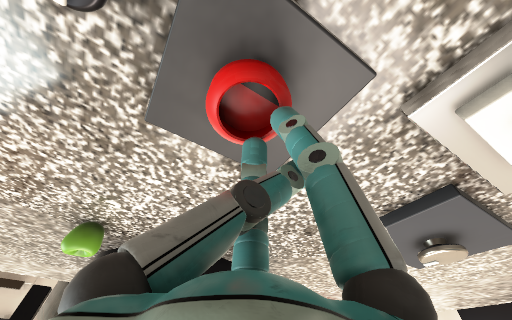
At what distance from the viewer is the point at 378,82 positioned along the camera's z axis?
0.163 metres

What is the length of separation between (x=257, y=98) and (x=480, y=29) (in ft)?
0.503

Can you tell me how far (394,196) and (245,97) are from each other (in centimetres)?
23.8

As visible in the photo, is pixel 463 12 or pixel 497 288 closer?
pixel 463 12

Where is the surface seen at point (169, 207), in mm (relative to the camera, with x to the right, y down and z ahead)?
(-126, 69, 303)

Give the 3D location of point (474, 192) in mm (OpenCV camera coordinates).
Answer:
(271, 40, 257)

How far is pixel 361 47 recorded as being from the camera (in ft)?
0.480

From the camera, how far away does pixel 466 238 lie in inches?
12.02

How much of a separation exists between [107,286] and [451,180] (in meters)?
0.328

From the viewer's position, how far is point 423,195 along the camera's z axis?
26.5cm

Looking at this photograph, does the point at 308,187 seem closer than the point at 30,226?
Yes

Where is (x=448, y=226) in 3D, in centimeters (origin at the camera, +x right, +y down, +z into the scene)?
(26.2, 9.1, 28.2)

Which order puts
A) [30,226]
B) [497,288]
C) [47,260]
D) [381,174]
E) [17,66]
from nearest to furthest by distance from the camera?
[17,66] → [381,174] → [30,226] → [47,260] → [497,288]

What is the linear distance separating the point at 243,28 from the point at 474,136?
0.691 ft

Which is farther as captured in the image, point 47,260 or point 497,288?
point 497,288

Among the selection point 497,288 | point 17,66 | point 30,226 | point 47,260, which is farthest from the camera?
point 497,288

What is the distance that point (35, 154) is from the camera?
23.2cm

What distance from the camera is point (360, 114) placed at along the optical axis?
0.604 ft

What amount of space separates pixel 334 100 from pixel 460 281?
0.648m

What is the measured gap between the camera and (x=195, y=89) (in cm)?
15.3

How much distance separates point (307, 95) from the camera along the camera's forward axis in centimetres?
15.4

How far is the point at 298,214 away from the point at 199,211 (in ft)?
0.851

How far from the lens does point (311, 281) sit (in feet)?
1.753
